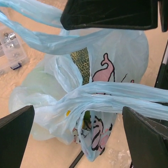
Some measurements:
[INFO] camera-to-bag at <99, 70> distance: 217 mm
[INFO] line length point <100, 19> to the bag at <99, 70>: 101 mm
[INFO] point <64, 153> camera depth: 359 mm
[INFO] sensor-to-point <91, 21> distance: 126 mm
